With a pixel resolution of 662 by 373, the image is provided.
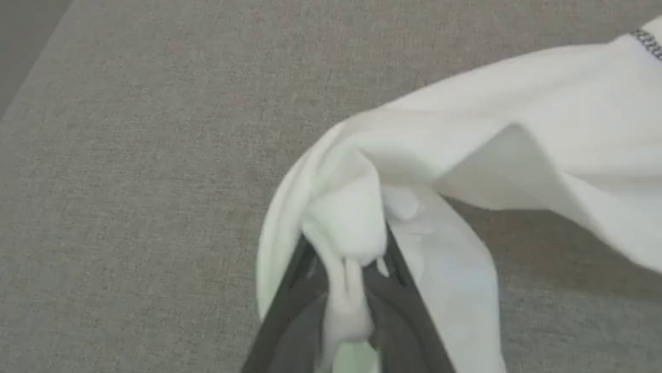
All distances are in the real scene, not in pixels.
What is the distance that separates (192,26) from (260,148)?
0.128m

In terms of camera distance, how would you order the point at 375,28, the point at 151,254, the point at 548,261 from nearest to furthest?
the point at 548,261 < the point at 151,254 < the point at 375,28

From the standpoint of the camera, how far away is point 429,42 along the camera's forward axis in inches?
9.53

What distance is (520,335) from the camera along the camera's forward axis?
16.6 centimetres

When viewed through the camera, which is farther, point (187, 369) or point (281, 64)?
point (281, 64)

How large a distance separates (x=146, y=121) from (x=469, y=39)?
20.1 cm

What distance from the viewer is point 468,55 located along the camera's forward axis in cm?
23.1

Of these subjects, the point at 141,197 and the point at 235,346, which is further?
the point at 141,197

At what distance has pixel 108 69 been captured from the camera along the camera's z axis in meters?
0.300

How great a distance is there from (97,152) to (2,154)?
0.082 m

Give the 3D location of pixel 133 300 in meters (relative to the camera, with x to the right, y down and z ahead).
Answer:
(-0.101, 0.058, 0.211)

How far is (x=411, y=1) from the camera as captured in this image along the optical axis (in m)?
0.262

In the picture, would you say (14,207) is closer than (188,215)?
No

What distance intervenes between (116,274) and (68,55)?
0.199 m

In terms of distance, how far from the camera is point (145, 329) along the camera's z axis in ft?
0.667

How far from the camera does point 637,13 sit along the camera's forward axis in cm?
22.4

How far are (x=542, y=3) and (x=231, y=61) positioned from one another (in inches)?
7.46

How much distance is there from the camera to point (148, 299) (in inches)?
8.25

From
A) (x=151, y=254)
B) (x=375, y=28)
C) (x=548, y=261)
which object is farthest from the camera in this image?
(x=375, y=28)

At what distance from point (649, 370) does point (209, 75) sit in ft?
0.888

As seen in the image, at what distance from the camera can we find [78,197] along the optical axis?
0.251m

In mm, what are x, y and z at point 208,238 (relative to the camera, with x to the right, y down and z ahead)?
(-64, 27, 216)

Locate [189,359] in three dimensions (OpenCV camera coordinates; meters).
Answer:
(-0.066, 0.080, 0.191)
